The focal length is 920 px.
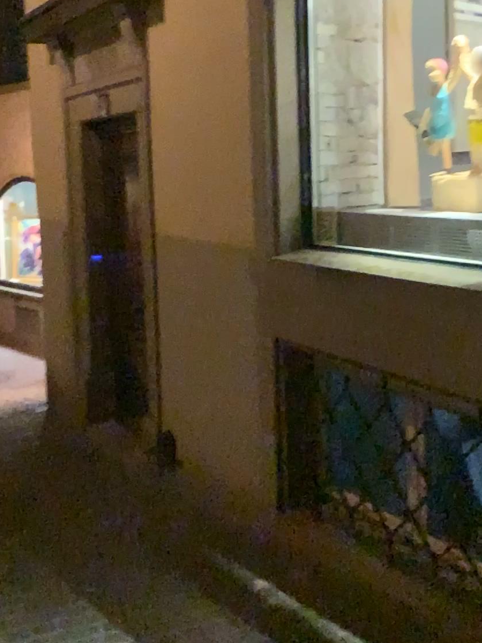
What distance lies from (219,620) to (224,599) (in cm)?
21

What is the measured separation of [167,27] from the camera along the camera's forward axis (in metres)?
4.80

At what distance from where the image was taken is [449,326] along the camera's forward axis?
3.29 metres

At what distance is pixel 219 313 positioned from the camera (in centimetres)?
487

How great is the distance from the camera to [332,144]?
4.65 meters

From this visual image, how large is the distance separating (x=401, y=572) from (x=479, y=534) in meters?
0.40

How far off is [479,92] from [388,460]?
61.8 inches

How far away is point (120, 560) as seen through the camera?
4378mm

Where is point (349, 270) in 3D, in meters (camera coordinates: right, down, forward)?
(0.44, -0.21, 3.78)

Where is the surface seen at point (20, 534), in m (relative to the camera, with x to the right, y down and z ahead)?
(-1.11, 1.06, 4.75)

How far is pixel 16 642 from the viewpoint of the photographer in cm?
359

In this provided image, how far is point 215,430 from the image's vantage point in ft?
16.7

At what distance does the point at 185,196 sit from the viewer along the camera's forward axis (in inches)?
194

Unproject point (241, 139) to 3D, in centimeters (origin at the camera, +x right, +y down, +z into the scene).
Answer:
(0, -90, 453)

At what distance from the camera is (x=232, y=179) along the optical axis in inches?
182
